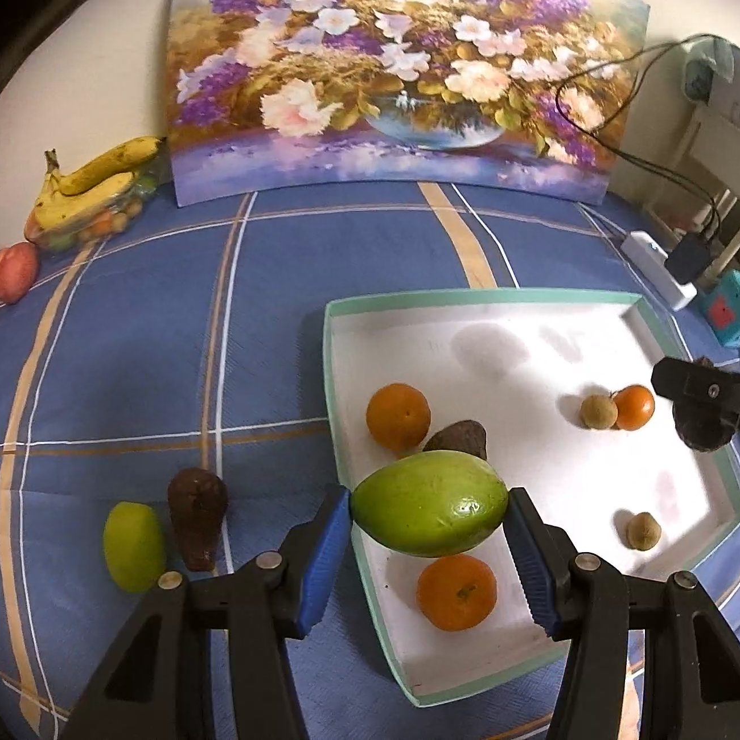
If the camera image were flipped horizontally, on which side of the large smooth green fruit at pixel (441, 502) would the dark brown fruit at pixel (197, 494) appear, right or left? right
An instruction says 'move ___ from the large smooth green fruit at pixel (441, 502) to reach the dark brown fruit at pixel (197, 494)' in the camera's view. Which word would make it wrong, right or left? right
